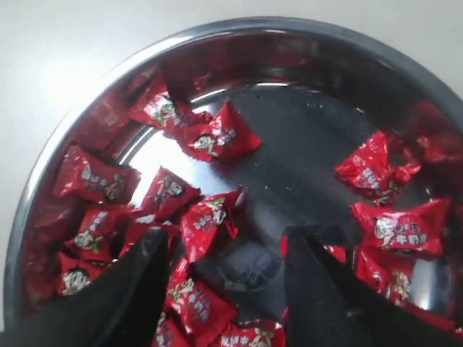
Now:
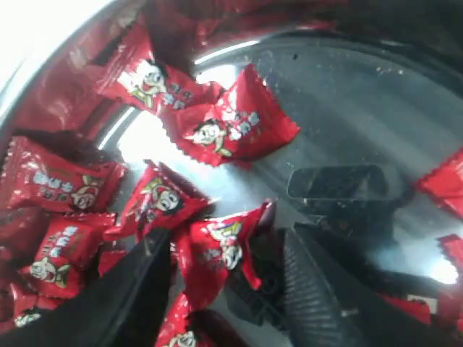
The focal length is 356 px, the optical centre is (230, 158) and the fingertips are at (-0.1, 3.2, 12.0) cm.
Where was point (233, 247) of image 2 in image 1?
[220, 211]
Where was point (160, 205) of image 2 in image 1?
[170, 191]
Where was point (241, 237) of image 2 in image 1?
[225, 205]
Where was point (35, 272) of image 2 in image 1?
[79, 241]
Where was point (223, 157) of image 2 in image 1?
[213, 157]
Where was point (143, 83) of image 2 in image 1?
[161, 111]
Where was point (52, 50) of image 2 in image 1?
[103, 90]
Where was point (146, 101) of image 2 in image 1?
[162, 123]
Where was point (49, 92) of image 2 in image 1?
[97, 116]
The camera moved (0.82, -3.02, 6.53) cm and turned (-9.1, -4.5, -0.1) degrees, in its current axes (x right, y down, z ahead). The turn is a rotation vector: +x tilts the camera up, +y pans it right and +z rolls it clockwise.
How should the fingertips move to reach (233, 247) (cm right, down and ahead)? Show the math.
Match in image 1: (220, 211)
Lens distortion: small
Without the rotation = (220, 211) rotated by (9.1, 4.5, 0.1) degrees = (248, 154)
Shift in y = 154 - 247 = -93 px
Pixels from centre = 154 - 158 = -4 px
Depth = (focal length * move down - pixels from centre * move ahead) / shift = (356 * (-3.02) - (-4) * 6.53) / (-93) = (-1075.12 - (-26.12)) / (-93) = -1049 / (-93) = 11.3 cm
Right of the camera = (x - centre x) * depth / focal length = (233 - 230) * 11.3 / 356 = 0.1 cm
Down from the camera = (y - centre y) * depth / focal length = (247 - 158) * 11.3 / 356 = 2.8 cm
From the fingertips = (right, down, depth) - fingertips = (0.1, 2.8, 11.3) - (-0.1, 3.2, 12.0) = (0.2, -0.4, -0.7) cm
If I closed now, would that point be between the fingertips? yes
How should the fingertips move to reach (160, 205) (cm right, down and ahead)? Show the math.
Match in image 1: (170, 191)
Lens distortion: small
Without the rotation = (170, 191) rotated by (9.1, 4.5, 0.1) degrees = (199, 134)
Shift in y = 134 - 205 = -71 px
Pixels from centre = 134 - 158 = -24 px
Depth = (focal length * move down - pixels from centre * move ahead) / shift = (356 * (-3.02) - (-24) * 6.53) / (-71) = (-1075.12 - (-156.72)) / (-71) = -918.4 / (-71) = 12.9 cm
Right of the camera = (x - centre x) * depth / focal length = (160 - 230) * 12.9 / 356 = -2.5 cm
Down from the camera = (y - centre y) * depth / focal length = (205 - 158) * 12.9 / 356 = 1.7 cm
From the fingertips = (right, down, depth) - fingertips = (-2.5, 1.7, 12.9) - (-0.1, 3.2, 12.0) = (-2.4, -1.5, 0.9) cm
If I closed now, would that point be between the fingertips? maybe
